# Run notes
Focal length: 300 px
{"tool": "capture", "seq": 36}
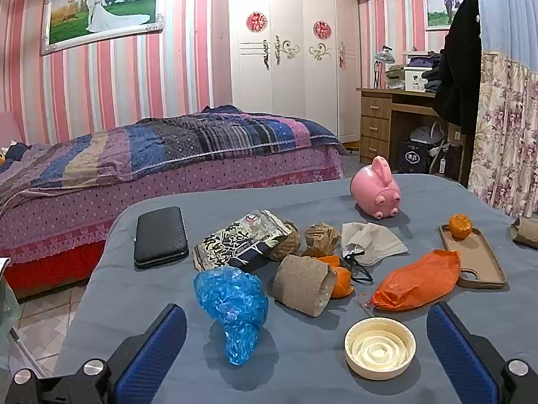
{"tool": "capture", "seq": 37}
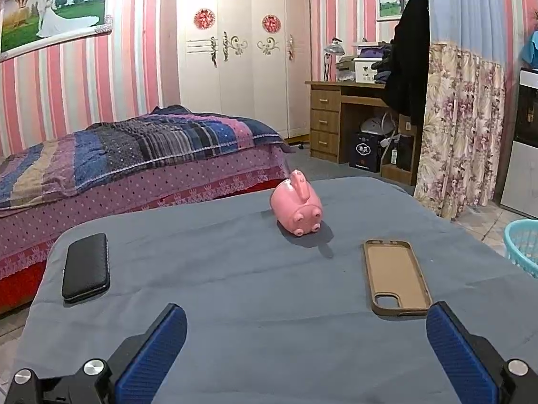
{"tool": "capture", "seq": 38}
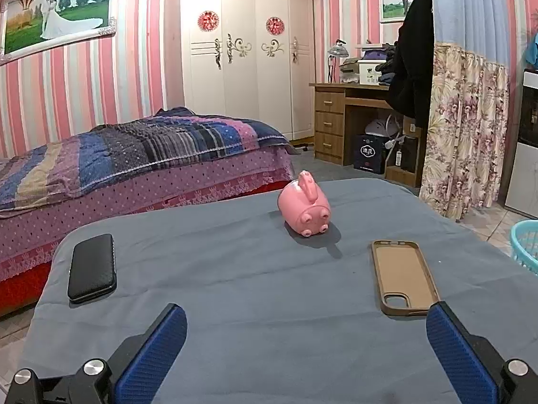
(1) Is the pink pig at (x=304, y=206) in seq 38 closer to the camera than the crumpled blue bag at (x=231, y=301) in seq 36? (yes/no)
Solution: no
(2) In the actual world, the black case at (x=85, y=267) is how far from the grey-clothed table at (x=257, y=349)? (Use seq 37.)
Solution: 29.7 cm
